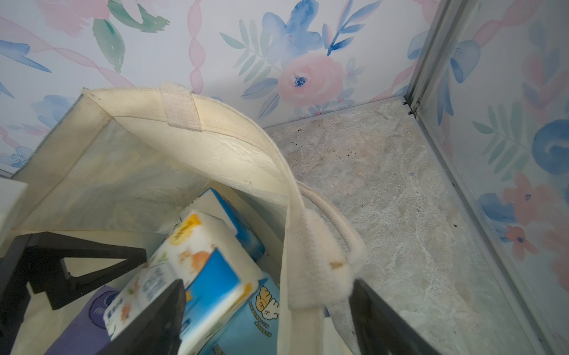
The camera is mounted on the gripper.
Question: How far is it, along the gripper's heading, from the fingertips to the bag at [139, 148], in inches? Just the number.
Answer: 6.5

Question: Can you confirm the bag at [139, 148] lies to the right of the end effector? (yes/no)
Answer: No

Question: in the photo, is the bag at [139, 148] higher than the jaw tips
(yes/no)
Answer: Yes

